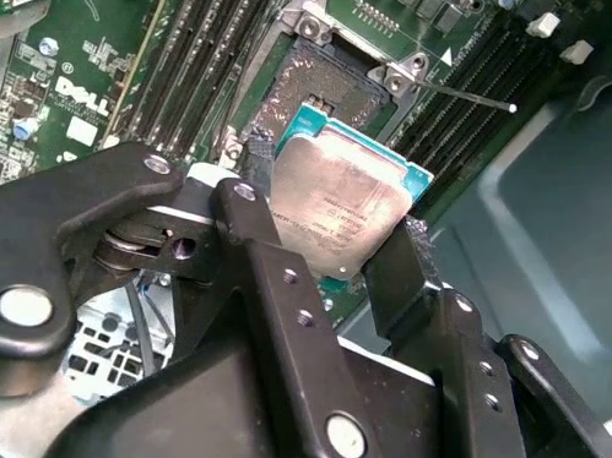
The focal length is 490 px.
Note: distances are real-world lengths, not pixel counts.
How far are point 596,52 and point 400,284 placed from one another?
6.30 inches

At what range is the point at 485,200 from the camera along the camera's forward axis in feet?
0.809

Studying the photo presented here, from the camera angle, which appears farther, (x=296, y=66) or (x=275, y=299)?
(x=296, y=66)

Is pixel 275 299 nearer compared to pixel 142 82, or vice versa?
pixel 275 299

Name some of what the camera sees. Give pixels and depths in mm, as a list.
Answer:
- cpu [348,196]: 141 mm

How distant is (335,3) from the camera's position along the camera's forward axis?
0.211 m

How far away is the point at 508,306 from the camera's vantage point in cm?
19.9

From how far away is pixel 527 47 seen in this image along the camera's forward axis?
0.218 m

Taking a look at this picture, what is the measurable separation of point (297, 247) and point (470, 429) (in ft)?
0.276

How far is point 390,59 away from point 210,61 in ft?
0.270

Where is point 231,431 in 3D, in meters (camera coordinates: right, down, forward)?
(-0.010, 0.026, 0.061)

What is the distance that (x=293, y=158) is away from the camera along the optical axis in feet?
0.440

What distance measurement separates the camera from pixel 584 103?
215 mm

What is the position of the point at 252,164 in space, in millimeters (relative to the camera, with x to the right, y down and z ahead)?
(-14, -17, 129)

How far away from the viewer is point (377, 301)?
0.142 metres

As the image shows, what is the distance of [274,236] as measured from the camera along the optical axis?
0.100 m

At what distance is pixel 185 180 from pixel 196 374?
0.058 m

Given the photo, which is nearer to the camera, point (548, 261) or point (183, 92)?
point (548, 261)
